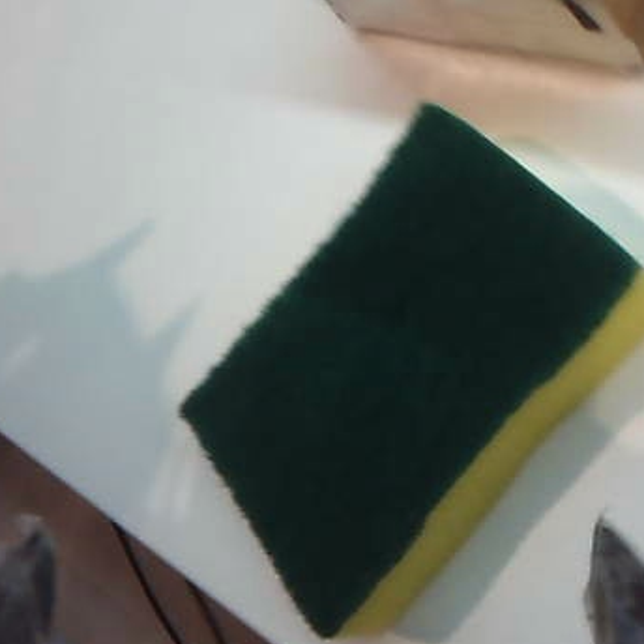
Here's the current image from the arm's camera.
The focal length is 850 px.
- Q: lateral offset of the sponge at (x=388, y=394) from the end effector's fingertips. I need it in centimeters.
= 0.4 right
- Advance the TCP 19 cm along its approach direction: would it remain short of the sponge at (x=388, y=394)? Return a boolean.
= False
